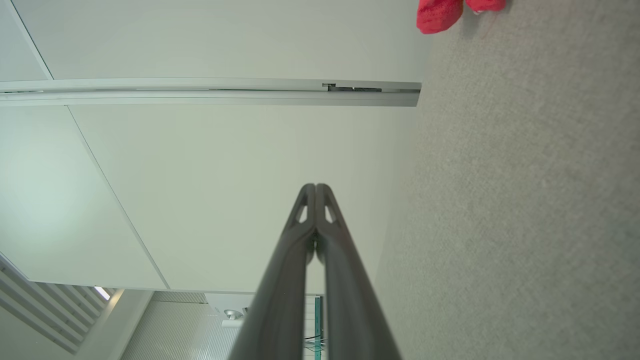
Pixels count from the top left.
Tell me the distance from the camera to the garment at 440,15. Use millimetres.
206
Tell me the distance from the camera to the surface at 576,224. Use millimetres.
127
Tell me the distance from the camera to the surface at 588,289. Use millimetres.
119
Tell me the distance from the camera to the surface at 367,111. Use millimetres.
684
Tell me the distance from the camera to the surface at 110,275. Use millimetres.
1161
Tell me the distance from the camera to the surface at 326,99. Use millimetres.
668
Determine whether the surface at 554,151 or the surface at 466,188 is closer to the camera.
surface at 554,151
